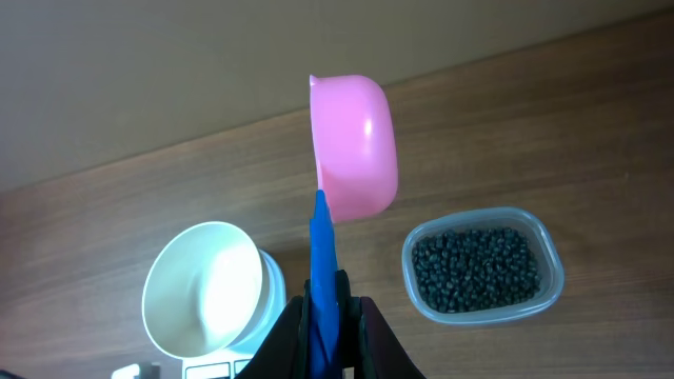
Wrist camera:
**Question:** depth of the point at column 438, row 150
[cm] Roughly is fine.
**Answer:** 53 centimeters, roughly.

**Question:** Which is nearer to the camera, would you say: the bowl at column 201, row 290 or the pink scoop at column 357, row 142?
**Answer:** The pink scoop is closer to the camera.

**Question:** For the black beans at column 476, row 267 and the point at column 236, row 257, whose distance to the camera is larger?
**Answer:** Probably the point at column 236, row 257.

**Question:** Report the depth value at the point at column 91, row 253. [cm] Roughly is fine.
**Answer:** I'd estimate 63 centimeters.

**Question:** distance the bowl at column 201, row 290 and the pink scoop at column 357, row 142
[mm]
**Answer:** The distance is about 434 millimeters.

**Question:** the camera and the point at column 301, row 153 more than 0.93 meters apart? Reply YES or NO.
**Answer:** NO.

